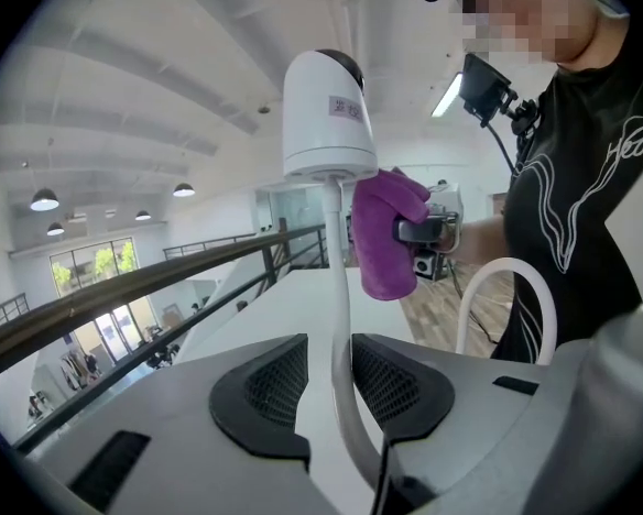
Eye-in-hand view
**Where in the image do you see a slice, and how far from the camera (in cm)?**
slice not found

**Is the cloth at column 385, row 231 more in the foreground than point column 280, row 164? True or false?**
true

